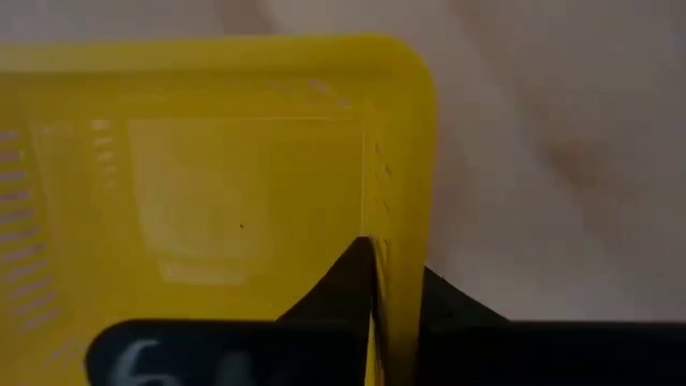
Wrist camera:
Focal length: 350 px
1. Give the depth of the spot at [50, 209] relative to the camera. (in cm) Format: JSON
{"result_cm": 15.8}
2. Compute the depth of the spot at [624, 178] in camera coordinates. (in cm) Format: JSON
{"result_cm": 11.0}
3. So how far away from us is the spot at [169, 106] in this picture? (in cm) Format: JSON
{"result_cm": 14.0}
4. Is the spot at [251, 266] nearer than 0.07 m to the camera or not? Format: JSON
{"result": false}
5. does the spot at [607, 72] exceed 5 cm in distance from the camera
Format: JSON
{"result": true}
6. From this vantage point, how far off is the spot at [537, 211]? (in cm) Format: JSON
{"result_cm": 11.5}
